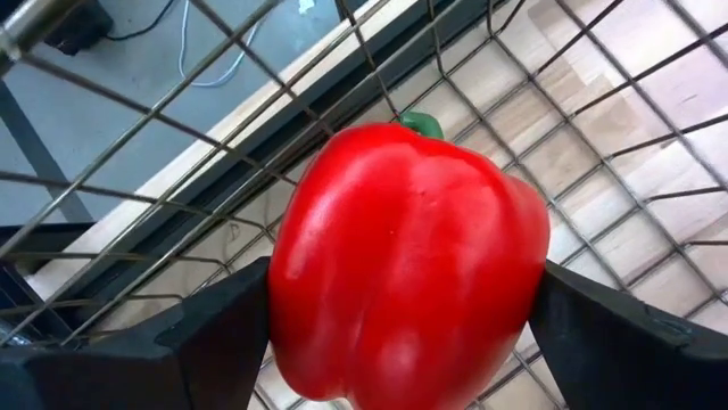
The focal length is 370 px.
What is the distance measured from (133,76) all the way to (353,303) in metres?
1.292

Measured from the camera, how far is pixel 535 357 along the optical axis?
17.1 cm

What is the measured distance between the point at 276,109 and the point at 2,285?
150 mm

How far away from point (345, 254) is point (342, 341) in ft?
0.072

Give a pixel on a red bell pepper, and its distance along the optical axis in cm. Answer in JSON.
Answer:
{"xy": [405, 262], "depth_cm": 8.4}

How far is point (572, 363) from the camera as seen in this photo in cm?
8.3

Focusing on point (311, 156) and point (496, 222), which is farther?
point (311, 156)

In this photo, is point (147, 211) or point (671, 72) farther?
point (671, 72)

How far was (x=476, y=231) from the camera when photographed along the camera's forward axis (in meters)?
0.083

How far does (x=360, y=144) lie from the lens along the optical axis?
3.43 inches

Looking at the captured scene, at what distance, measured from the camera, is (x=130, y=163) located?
1086 millimetres

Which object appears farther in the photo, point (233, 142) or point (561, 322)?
point (233, 142)

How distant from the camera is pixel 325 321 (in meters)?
0.087

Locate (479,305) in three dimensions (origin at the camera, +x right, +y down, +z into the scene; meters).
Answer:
(0.026, 0.022, 0.085)

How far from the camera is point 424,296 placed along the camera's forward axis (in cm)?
8.3

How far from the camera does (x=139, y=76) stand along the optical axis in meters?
1.090

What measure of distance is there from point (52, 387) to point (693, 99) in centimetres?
22.8

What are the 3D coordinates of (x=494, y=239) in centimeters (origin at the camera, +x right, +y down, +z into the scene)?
(2.9, 0.7, 8.4)
